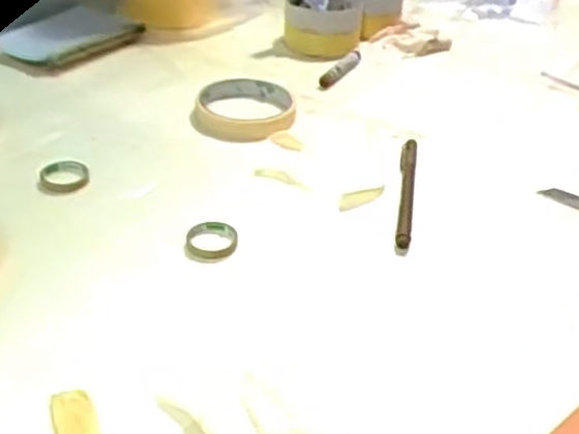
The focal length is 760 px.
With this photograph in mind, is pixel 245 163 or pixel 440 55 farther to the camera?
pixel 440 55

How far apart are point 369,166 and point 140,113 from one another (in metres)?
0.20

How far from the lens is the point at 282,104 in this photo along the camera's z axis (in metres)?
0.68

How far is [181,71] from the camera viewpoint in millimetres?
736

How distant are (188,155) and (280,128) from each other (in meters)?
0.08

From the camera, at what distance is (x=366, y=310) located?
1.779 feet

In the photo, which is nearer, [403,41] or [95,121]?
[95,121]

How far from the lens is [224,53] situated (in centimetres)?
76.5

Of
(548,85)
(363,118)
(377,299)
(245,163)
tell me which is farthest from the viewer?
(548,85)

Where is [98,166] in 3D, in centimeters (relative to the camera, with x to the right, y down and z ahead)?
(-14.4, -3.8, 58.0)

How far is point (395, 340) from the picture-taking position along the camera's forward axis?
0.54m

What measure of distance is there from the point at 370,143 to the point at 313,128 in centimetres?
5.0

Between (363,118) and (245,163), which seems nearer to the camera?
(245,163)

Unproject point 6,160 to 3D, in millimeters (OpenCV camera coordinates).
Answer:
(-217, -43, 592)

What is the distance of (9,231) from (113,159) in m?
0.10

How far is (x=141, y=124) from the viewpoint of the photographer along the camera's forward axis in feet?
2.09

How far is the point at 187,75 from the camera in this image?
2.385ft

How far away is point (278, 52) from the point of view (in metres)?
0.78

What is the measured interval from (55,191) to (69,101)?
0.14 metres

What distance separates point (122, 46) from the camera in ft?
2.47

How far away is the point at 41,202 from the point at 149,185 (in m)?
0.08

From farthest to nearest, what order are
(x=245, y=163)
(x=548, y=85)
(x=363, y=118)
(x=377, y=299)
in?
(x=548, y=85) → (x=363, y=118) → (x=245, y=163) → (x=377, y=299)

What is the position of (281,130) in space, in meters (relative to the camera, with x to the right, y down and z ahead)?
(-0.007, -0.072, 0.631)
